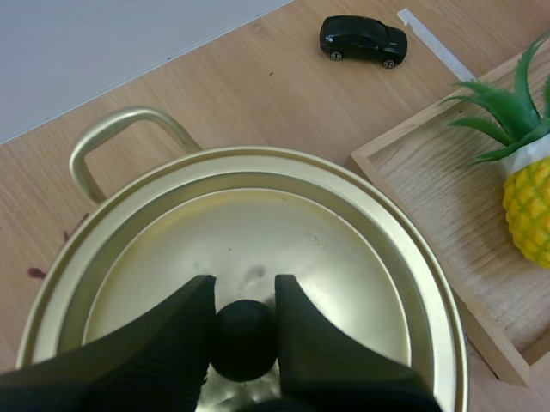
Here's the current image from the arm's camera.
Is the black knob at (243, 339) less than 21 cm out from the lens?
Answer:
yep
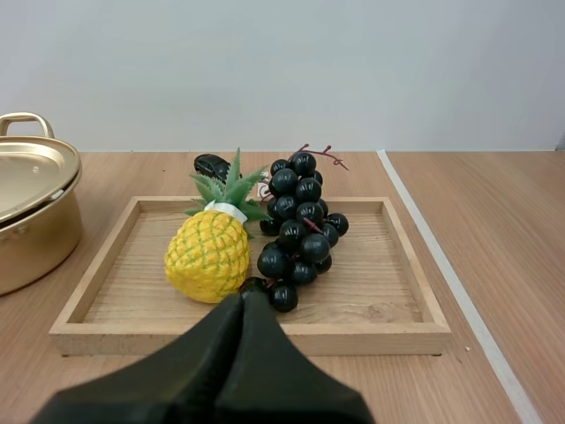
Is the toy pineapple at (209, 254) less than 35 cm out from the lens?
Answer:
yep
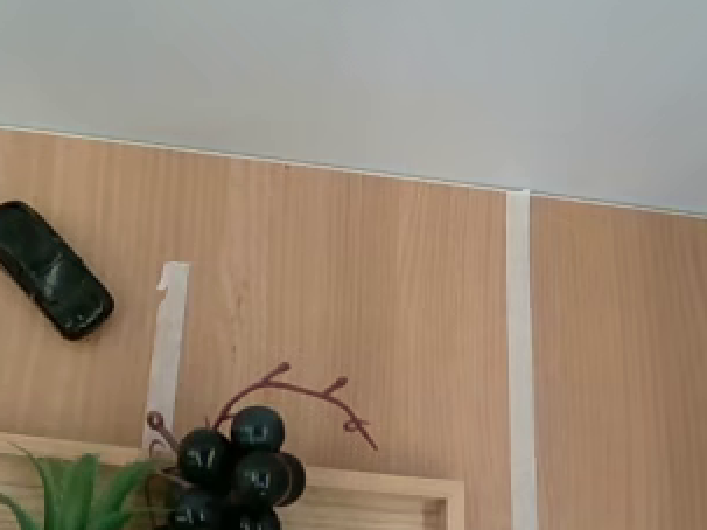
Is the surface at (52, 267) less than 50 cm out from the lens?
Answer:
yep
